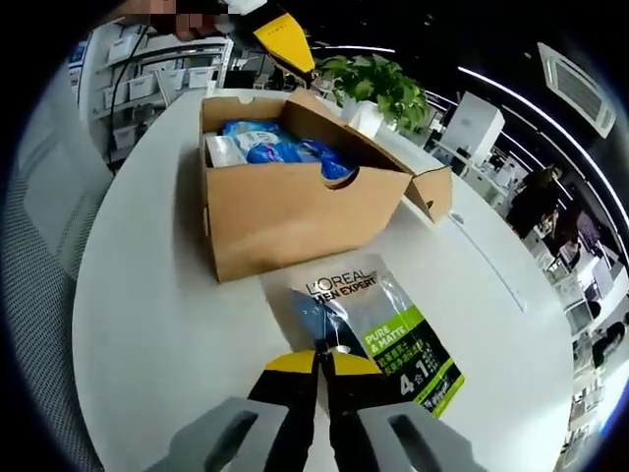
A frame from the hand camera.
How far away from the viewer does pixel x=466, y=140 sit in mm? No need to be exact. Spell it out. Three thousand seven hundred thirty millimetres.
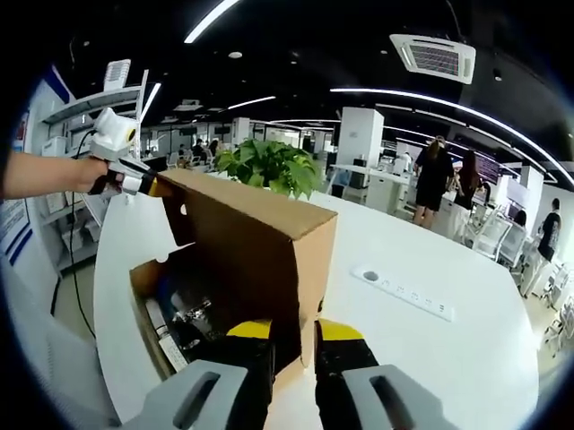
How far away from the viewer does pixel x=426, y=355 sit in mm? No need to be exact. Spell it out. Two hundred twenty-six millimetres.
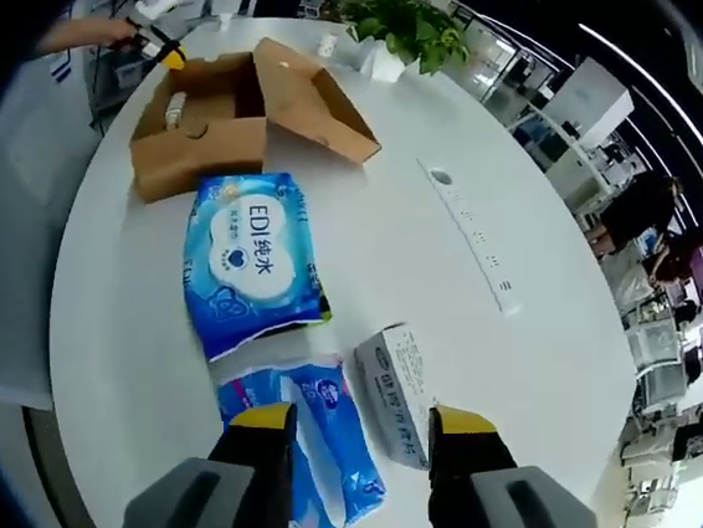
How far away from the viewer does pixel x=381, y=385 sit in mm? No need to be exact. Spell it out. One hundred ninety millimetres.
